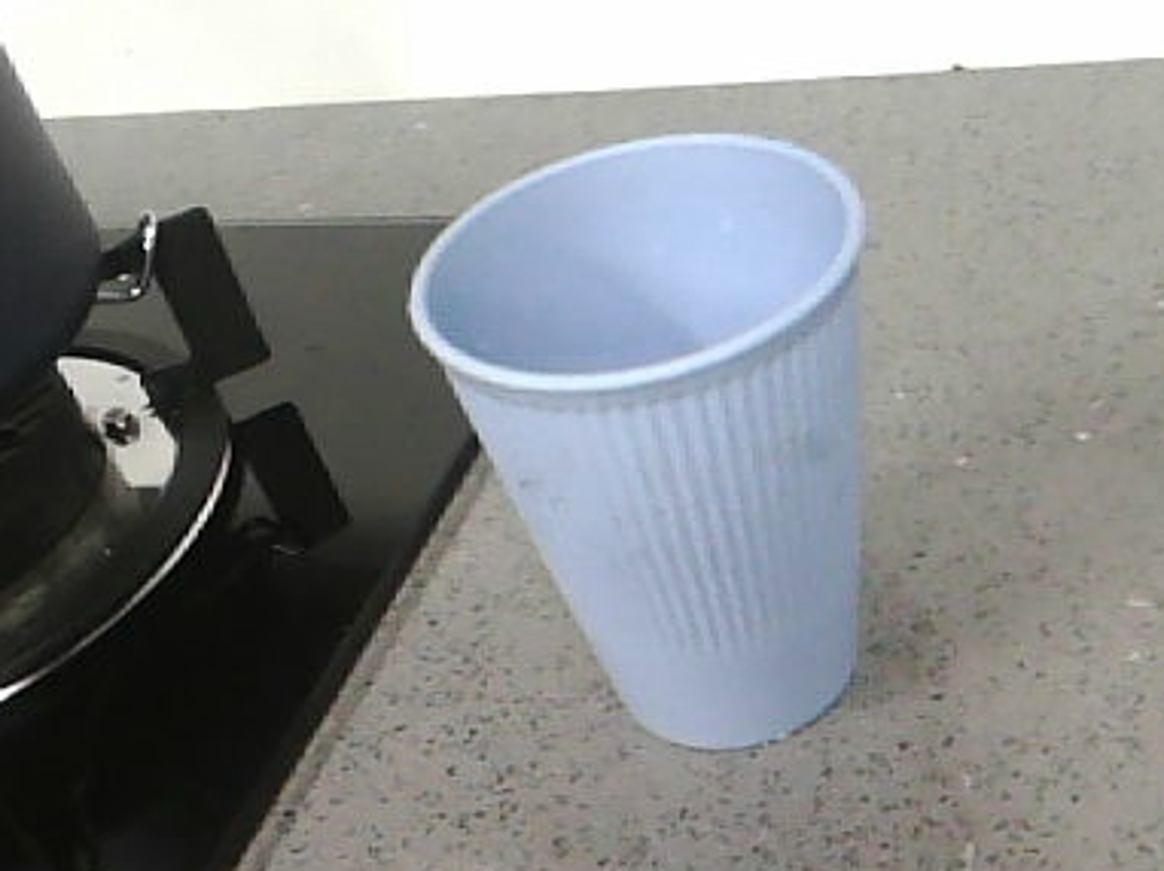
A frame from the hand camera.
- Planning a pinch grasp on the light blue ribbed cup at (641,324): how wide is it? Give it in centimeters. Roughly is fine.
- roughly 7 centimeters
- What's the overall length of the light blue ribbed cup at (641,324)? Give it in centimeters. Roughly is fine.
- Roughly 12 centimeters at its longest.
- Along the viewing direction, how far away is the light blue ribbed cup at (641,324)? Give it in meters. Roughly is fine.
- Approximately 0.31 meters.
